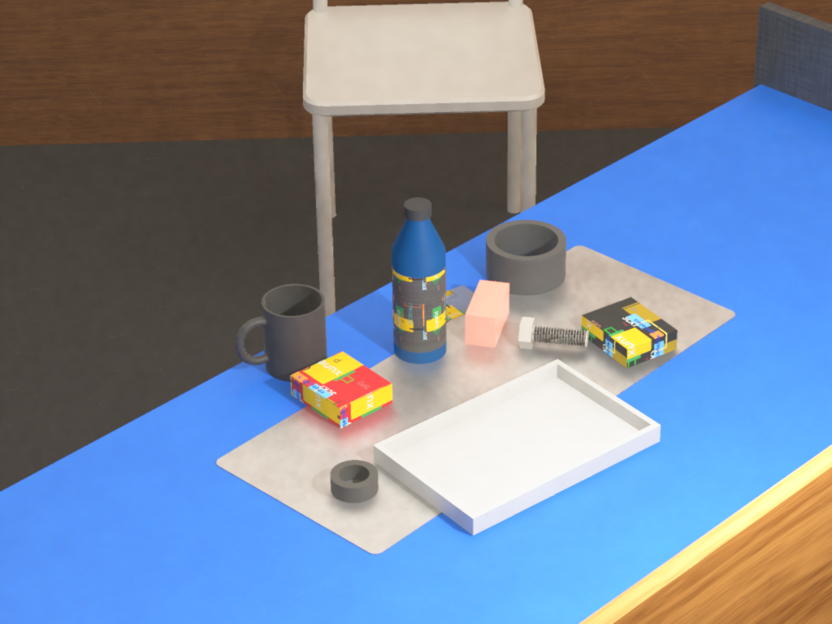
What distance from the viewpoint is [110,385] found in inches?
166.82

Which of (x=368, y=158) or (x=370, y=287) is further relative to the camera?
(x=368, y=158)

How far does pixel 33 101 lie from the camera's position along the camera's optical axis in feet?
16.336

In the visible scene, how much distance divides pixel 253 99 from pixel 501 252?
2.357 meters

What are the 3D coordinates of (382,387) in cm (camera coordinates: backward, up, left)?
(-251.4, -8.1, 3.7)

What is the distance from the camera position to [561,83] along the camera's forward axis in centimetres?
499.2

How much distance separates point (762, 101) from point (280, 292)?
867 mm

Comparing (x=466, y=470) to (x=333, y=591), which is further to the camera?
(x=466, y=470)

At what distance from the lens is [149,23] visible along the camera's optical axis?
16.045 ft

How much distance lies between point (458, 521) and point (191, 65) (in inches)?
108.26

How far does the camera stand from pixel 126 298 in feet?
14.737

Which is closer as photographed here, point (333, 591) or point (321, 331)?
point (333, 591)

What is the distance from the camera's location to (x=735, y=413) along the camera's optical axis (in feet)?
8.237

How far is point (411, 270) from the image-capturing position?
8.322 ft

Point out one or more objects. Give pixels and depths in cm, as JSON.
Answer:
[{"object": "bottle", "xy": [418, 287], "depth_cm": 254.7}, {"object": "tray", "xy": [515, 445], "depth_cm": 246.0}]

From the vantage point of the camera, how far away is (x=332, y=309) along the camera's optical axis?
441.6 centimetres

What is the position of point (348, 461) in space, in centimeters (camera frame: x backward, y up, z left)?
(-241.2, -15.6, 7.0)

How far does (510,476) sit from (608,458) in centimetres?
10.5
